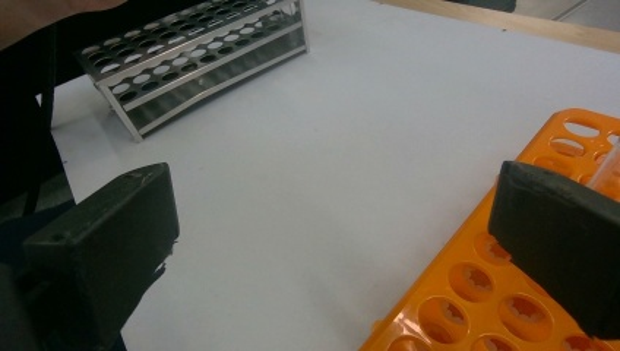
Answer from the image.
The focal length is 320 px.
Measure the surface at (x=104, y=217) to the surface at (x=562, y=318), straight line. 16.1 centimetres
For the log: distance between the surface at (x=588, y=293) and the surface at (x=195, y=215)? 24.2 centimetres
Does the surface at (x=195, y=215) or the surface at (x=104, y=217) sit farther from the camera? the surface at (x=195, y=215)
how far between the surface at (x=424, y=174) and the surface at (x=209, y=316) 18.3 centimetres
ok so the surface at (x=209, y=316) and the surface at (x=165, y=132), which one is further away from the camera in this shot the surface at (x=165, y=132)
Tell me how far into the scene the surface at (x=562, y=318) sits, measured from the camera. 12.5 centimetres
